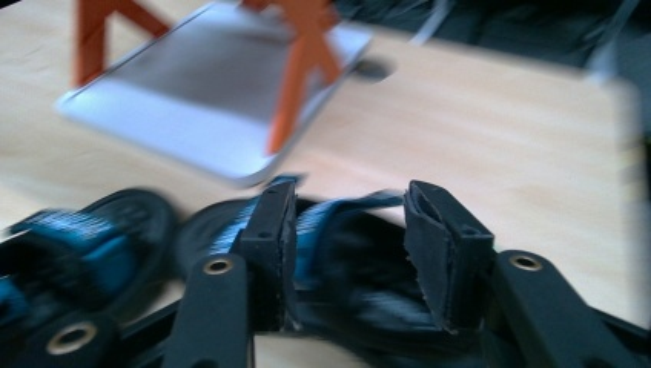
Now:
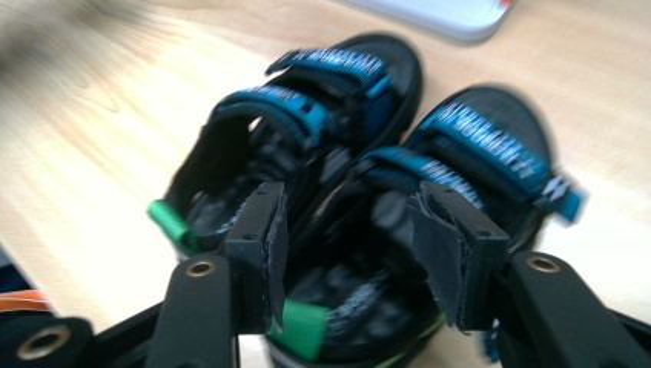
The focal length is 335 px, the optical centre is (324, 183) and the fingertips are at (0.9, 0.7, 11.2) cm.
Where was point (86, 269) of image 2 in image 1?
out of view
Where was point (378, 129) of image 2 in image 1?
[123, 284]
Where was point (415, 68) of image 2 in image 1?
[170, 217]
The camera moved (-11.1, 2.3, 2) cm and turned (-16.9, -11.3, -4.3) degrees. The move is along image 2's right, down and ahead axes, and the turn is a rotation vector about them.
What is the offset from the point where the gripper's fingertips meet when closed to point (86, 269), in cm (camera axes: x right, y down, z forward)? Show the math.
Same point in image 1: out of view, so can't triangulate
Depth ≈ 21.9 cm
Right of the camera ≈ -15.8 cm
Down from the camera ≈ 5.7 cm
From the fingertips = (right, down, depth) - fingertips = (-15.8, 5.7, 21.9) - (0.9, 0.7, 11.2) = (-16.7, 5.0, 10.7) cm
Would closing now pinch that exact spot? no
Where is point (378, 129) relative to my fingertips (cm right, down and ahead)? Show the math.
Same point in image 1: (123, 284)
Lens distortion: small
With the camera's turn undone = (123, 284) rotated by (16.9, 11.3, 4.3) degrees = (207, 167)
Shift in x = 207 - 378 = -171 px
Pixels from centre = 207 - 324 = -117 px
Depth = (focal length * move right - pixels from centre * move ahead) / shift = (335 * (-11.1) - (-117) * 2) / (-171) = (-3718.5 - (-234)) / (-171) = -3484.5 / (-171) = 20.4 cm
Right of the camera = (x - centre x) * depth / focal length = (378 - 324) * 20.4 / 335 = 3.3 cm
Down from the camera = (y - centre y) * depth / focal length = (129 - 183) * 20.4 / 335 = -3.3 cm
From the fingertips = (right, down, depth) - fingertips = (3.3, -3.3, 20.4) - (0.9, 0.7, 11.2) = (2.4, -4.0, 9.2) cm
Would closing now pinch that exact spot? no
